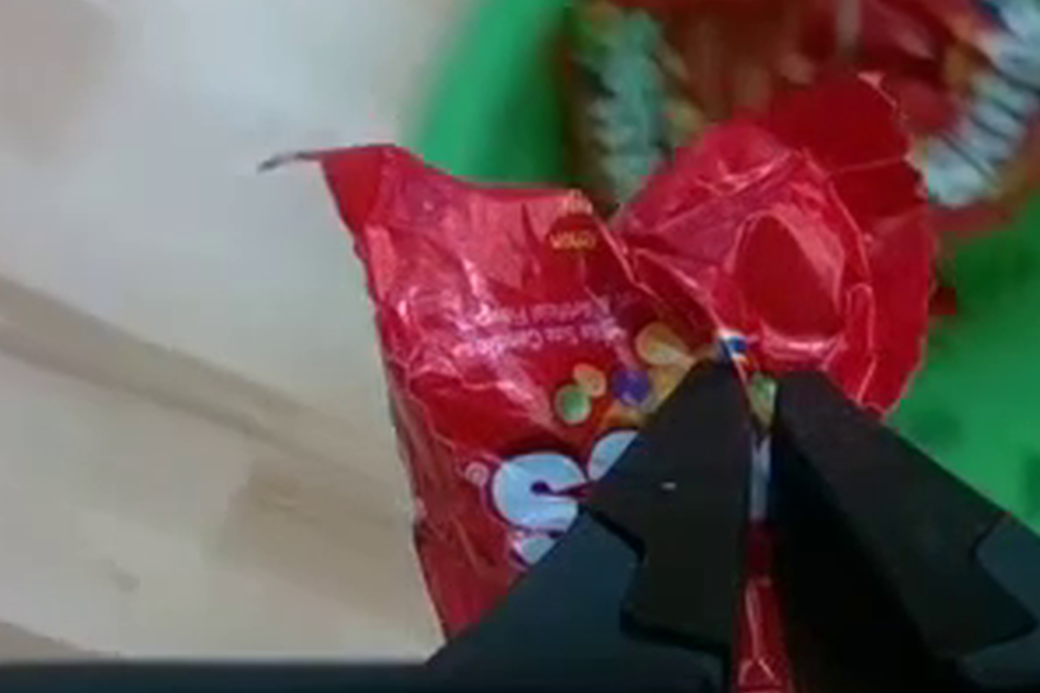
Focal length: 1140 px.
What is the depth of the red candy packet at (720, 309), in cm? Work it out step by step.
Real size ≈ 5.6 cm
Endpoints: (389, 393), (929, 257)
Size in the image = sqrt((929 - 389)^2 + (393 - 257)^2) = 557 px
Depth = focal length * real size / size in the image = 1140 * 5.6 / 557 = 11.5 cm
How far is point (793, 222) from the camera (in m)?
0.12
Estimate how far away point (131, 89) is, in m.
0.28
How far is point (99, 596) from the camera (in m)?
0.32
